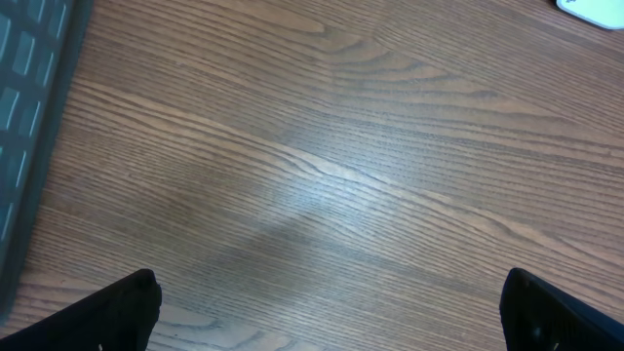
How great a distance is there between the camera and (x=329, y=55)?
0.986ft

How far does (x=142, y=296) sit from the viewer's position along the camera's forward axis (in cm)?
8.6

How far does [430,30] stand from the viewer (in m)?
0.316

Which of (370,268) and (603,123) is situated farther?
(603,123)

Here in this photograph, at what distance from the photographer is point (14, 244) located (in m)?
0.241

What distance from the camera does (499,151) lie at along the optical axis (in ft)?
1.037

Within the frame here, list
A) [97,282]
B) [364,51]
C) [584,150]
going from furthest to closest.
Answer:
[584,150] > [364,51] > [97,282]

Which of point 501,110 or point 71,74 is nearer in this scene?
point 71,74

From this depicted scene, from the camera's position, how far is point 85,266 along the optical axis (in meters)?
0.262

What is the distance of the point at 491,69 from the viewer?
32.1 centimetres

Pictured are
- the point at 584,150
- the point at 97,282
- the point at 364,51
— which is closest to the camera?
the point at 97,282

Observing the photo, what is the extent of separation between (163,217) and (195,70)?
13.3 cm

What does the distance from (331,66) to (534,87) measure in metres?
0.216

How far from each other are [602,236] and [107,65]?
0.506 metres

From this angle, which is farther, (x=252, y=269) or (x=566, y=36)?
(x=566, y=36)

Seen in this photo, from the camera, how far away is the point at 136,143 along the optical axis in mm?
273

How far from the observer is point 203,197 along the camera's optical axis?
10.90 inches

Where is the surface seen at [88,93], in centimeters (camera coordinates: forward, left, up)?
(27.1, 19.5, 7.2)

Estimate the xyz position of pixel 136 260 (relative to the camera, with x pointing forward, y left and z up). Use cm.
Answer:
(26.7, 15.1, -7.1)

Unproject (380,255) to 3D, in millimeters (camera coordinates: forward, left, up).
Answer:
(293, -61, -73)

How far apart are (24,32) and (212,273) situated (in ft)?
0.690

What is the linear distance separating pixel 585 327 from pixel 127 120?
0.313 m

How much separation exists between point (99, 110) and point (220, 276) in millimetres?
178
